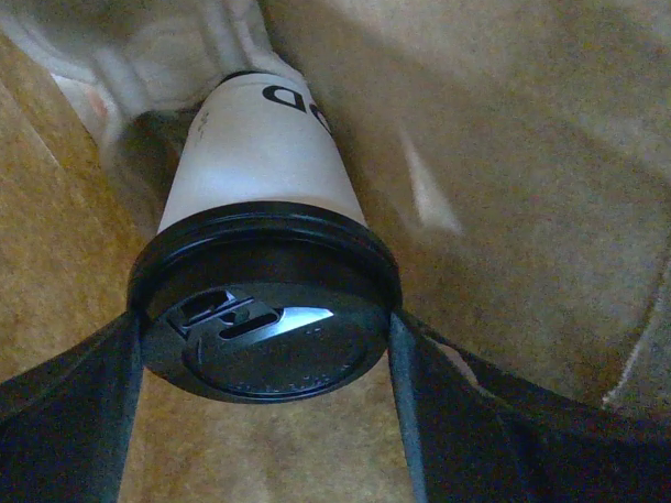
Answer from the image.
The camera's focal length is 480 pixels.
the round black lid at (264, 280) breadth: 70 millimetres.
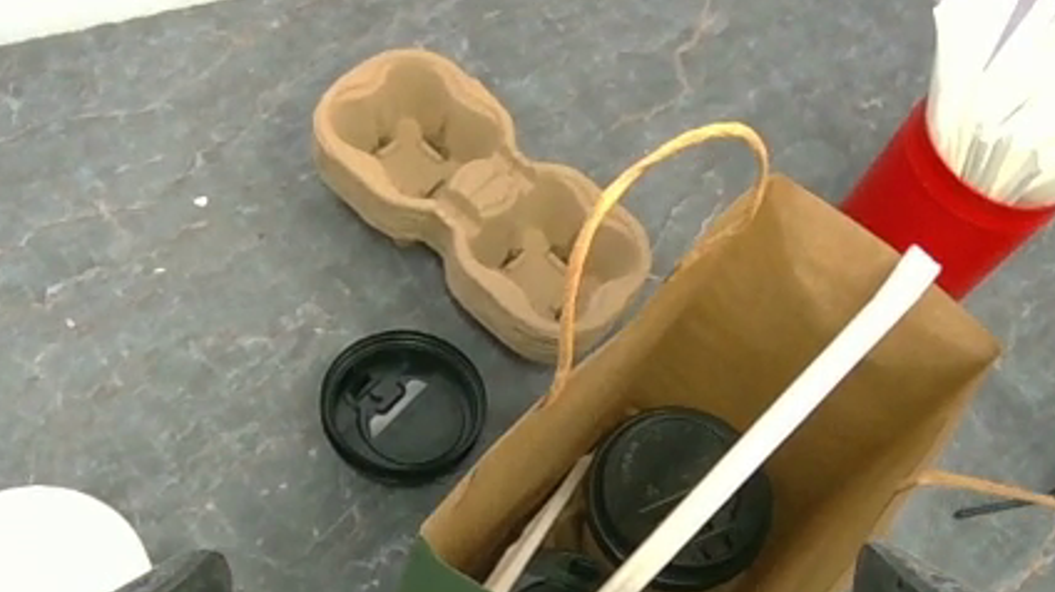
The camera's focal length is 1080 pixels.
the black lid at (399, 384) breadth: 92 millimetres.
